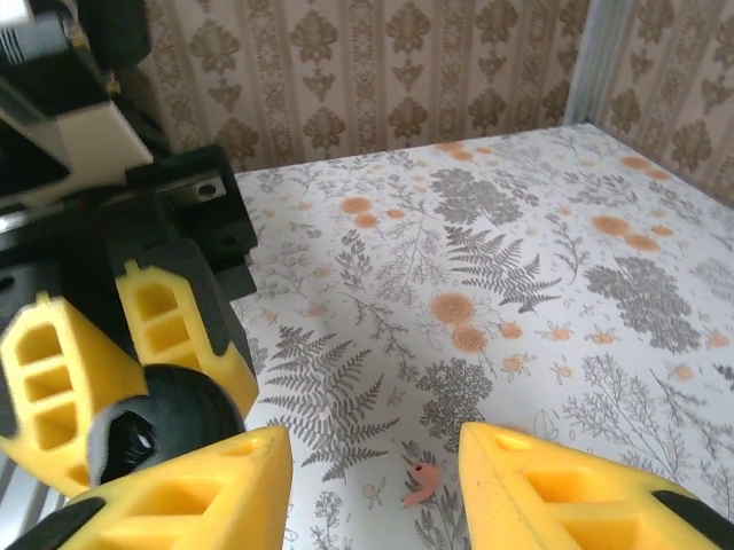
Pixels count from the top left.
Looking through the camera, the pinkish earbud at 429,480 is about 11.8 inches away.
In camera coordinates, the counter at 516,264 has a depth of 18.6 inches.
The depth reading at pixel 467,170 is 25.2 inches.
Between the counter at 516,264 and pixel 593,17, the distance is 19.9 inches.
